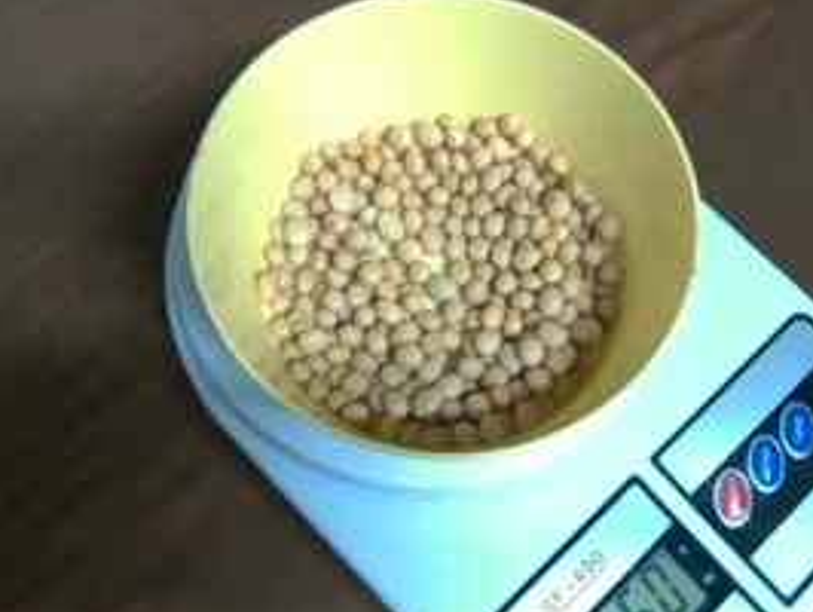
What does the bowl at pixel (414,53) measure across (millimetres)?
122 mm
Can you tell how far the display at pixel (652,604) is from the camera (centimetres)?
27.1 cm
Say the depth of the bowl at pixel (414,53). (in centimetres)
26.7 cm
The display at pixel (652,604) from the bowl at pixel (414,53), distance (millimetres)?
162 mm
